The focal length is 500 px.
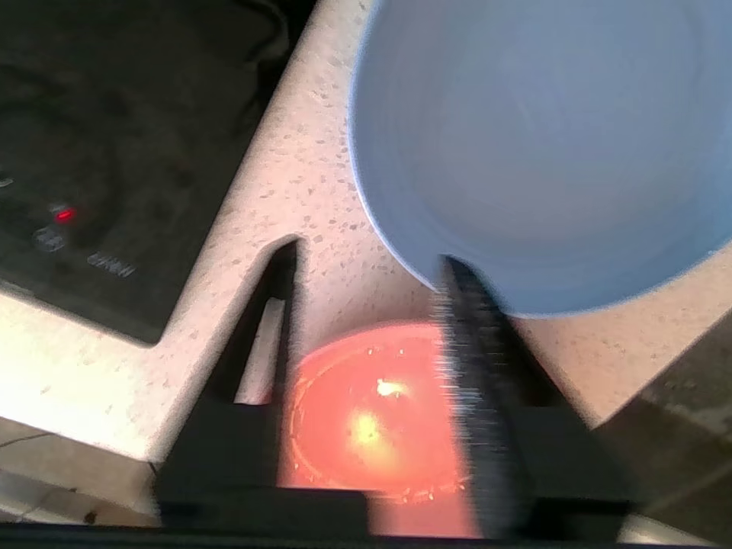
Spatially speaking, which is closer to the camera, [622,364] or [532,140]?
[532,140]

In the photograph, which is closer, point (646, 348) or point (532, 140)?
point (532, 140)

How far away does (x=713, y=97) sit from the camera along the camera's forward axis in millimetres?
245

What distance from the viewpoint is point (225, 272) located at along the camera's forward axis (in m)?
0.255

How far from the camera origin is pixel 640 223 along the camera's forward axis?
26.6cm

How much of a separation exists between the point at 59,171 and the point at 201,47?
8.7 cm

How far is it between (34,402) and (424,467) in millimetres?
251

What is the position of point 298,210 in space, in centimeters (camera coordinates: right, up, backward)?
(-3.4, 3.3, -24.7)

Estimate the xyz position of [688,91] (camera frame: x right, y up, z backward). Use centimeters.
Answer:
(15.0, 8.6, -24.4)

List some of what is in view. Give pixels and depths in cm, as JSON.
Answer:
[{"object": "black stovetop", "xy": [8, 138], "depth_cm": 20.6}, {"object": "worktop", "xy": [305, 175], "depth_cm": 24.0}, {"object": "pink plate", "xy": [378, 418], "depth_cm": 31.2}, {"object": "grey-blue plate", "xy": [565, 144], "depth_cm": 24.8}]

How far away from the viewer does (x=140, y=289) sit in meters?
0.248

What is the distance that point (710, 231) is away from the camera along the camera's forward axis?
0.870ft

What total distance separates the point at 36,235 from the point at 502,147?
23.1cm

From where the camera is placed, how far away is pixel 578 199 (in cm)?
26.0

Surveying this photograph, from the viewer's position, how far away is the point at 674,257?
26.3 centimetres

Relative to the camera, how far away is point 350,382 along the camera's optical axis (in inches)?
11.40

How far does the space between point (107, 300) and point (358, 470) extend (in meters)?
0.192
